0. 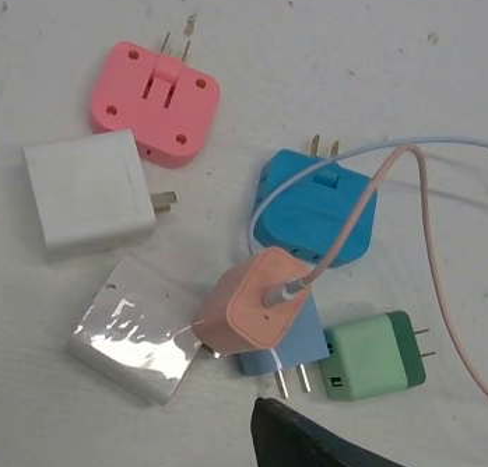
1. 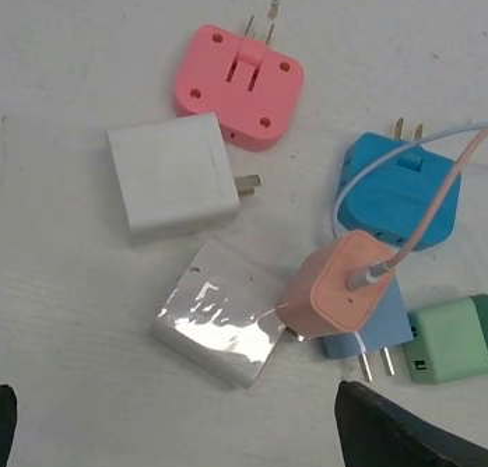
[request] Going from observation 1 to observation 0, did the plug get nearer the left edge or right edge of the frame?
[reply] Left edge
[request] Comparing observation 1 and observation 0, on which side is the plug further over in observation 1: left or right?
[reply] Right
